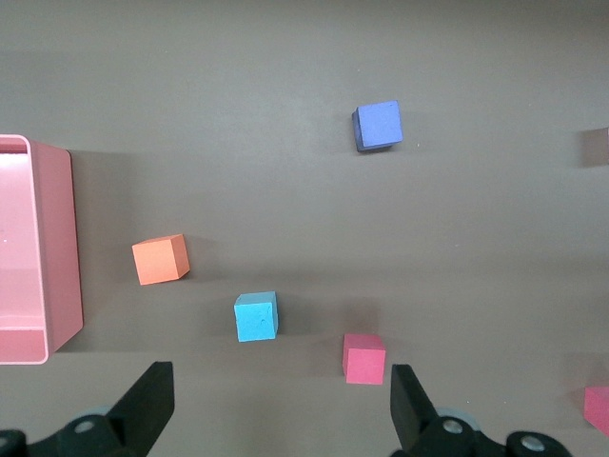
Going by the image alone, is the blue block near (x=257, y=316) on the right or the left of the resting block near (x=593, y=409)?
Left

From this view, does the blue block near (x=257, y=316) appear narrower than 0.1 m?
Yes

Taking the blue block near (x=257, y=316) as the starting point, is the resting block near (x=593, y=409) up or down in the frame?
Down

